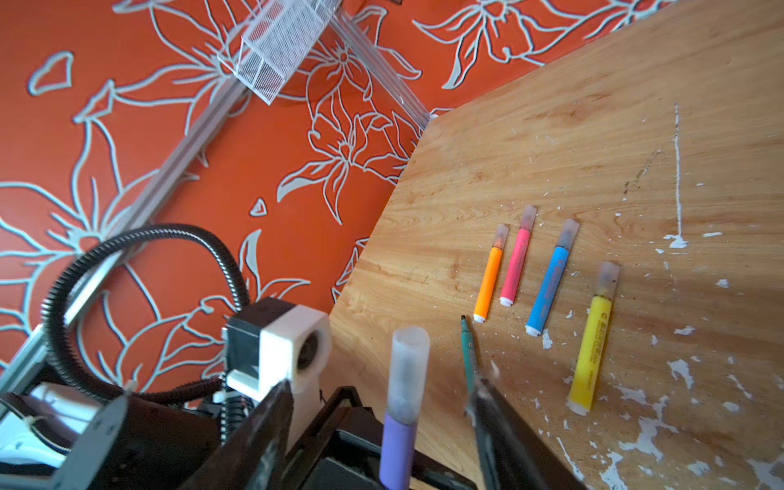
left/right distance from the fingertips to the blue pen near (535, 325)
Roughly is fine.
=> right: 16 cm
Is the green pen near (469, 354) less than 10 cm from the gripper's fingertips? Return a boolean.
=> false
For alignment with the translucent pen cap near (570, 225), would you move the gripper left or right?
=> right
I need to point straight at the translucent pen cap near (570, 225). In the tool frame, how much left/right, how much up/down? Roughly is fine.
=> right: 22 cm / down: 4 cm
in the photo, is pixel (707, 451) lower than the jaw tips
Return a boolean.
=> true
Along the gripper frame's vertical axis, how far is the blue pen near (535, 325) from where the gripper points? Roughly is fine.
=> down: 12 cm
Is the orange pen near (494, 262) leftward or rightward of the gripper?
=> right
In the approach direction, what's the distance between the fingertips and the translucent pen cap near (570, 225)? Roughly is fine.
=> 23 cm
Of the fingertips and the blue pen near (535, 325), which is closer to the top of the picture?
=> the blue pen near (535, 325)
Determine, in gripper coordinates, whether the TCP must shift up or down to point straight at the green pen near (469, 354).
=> down
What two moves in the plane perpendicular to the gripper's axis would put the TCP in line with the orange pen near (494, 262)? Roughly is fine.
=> right: 15 cm / down: 11 cm
